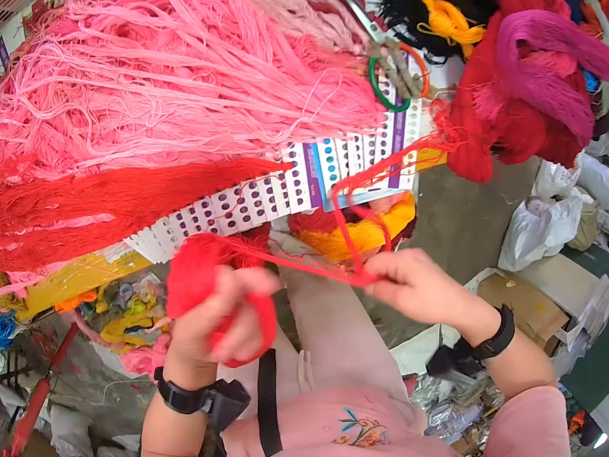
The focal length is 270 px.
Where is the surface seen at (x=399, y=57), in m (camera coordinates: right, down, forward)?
(0.146, -0.259, 0.325)

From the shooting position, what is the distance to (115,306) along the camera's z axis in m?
0.852

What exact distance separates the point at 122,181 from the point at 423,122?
453 mm

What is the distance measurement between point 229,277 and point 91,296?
783 millimetres

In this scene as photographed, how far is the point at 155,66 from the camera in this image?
0.218 meters

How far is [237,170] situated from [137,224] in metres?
0.165

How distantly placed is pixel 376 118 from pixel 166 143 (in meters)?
0.281

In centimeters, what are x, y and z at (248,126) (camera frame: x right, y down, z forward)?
(-6.6, -12.2, 29.7)

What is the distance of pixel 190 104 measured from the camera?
25.6cm

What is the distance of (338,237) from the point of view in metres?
0.759

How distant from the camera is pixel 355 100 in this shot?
1.057ft

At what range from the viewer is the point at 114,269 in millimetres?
355

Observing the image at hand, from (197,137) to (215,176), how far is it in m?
0.059

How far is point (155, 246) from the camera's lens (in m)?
0.353

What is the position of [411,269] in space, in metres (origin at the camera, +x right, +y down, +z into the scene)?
(0.093, 0.035, 0.216)

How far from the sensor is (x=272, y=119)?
11.87 inches

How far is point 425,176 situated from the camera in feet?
3.597

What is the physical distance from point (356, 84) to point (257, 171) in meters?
0.178
